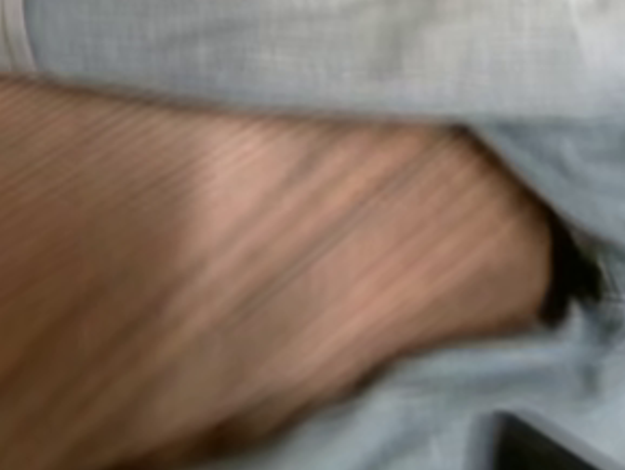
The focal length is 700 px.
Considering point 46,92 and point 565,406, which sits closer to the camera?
point 46,92

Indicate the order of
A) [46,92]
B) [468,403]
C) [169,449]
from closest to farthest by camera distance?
1. [46,92]
2. [169,449]
3. [468,403]

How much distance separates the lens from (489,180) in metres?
0.28

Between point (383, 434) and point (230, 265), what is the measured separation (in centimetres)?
8.9

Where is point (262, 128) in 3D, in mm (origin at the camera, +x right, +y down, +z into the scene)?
(-20, -40, 264)

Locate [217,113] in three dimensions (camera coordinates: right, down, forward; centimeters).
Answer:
(-3.6, -4.6, 26.1)

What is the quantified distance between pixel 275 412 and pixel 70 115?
136mm

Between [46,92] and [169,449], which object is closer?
[46,92]

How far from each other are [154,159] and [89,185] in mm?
26

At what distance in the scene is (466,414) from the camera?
290 millimetres

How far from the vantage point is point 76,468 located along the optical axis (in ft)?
0.85

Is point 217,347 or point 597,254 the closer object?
point 217,347

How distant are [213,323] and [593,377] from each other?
6.05 inches

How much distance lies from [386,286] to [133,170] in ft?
0.35

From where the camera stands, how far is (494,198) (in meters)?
0.28

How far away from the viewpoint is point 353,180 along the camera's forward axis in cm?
27.3

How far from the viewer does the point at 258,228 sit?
267 mm

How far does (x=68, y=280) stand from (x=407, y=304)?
0.426 feet

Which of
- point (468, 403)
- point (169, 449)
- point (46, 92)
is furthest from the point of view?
point (468, 403)

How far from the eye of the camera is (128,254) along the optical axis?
25.8cm

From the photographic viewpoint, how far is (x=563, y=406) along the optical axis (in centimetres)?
29.8

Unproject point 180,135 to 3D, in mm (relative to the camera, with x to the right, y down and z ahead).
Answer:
(-50, -37, 258)

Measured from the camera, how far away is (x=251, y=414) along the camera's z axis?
27.2 cm
